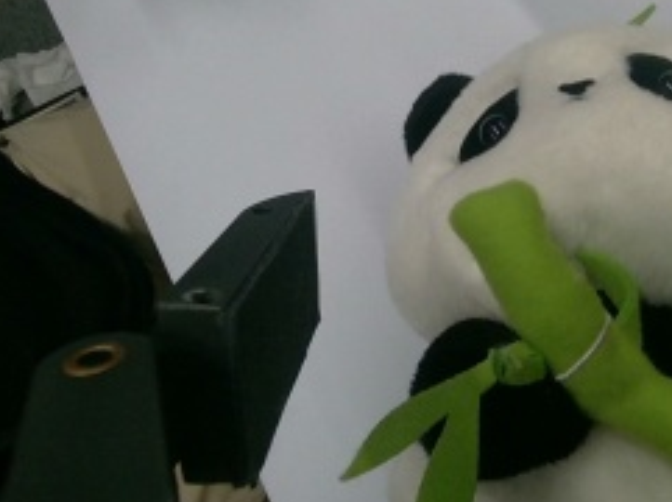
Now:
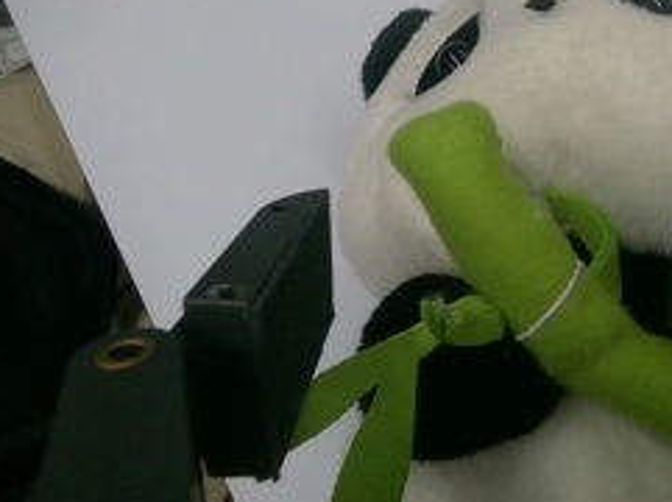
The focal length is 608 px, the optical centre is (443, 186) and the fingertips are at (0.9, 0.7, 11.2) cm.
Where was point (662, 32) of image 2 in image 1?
out of view
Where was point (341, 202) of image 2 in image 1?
[391, 250]
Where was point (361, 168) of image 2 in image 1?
[410, 222]
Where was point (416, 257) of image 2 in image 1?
[461, 303]
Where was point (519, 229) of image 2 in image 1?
[560, 289]
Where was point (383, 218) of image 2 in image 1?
[432, 268]
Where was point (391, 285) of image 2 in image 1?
[439, 327]
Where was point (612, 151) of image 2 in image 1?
[635, 220]
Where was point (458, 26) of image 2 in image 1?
[497, 99]
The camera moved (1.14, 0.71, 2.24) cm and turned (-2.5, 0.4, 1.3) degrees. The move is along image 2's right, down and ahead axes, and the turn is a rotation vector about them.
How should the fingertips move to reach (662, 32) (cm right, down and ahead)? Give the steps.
Same point in image 1: out of view, so can't triangulate
Estimated depth ≈ 12.9 cm
Right of the camera = (x - centre x) · depth / focal length = (662 - 443) · 12.9 / 608 = 4.6 cm
Down from the camera = (y - centre y) · depth / focal length = (32 - 186) · 12.9 / 608 = -3.3 cm
From the fingertips = (right, down, depth) - fingertips = (4.6, -3.3, 12.9) - (0.9, 0.7, 11.2) = (3.7, -4.0, 1.7) cm
Between the fingers? no
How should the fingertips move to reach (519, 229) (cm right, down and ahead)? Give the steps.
Same point in image 1: (560, 289)
Lens distortion: small
Corrected for the turn = (560, 289) rotated by (2.5, -0.4, -1.3) degrees = (557, 259)
Parallax in x = 557 - 519 = 38 px
Pixels from centre = 557 - 443 = 114 px
Depth = (focal length · move right - pixels from centre · move ahead) / parallax = (608 · 1.14 - 114 · 2.24) / 38 = (693.12 - 255.36) / 38 = 437.76 / 38 = 11.5 cm
Right of the camera = (x - centre x) · depth / focal length = (519 - 443) · 11.5 / 608 = 1.4 cm
Down from the camera = (y - centre y) · depth / focal length = (229 - 186) · 11.5 / 608 = 0.8 cm
From the fingertips = (right, down, depth) - fingertips = (1.4, 0.8, 11.5) - (0.9, 0.7, 11.2) = (0.5, 0.1, 0.3) cm
Between the fingers? yes
